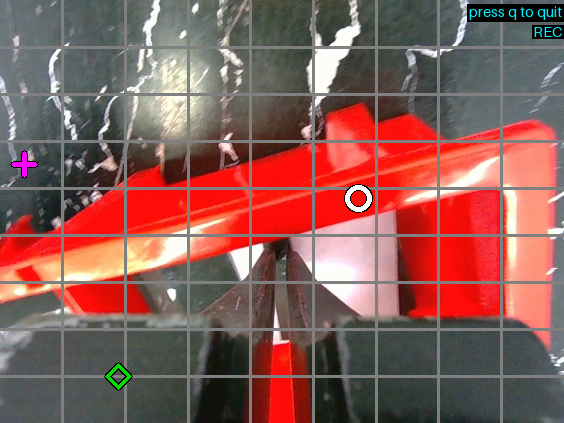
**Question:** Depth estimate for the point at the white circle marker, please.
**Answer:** Roughly 2.8 inches

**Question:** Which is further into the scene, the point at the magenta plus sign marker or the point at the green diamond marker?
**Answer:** The point at the magenta plus sign marker

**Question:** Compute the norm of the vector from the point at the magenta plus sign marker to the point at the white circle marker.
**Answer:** Roughly 6.7 inches

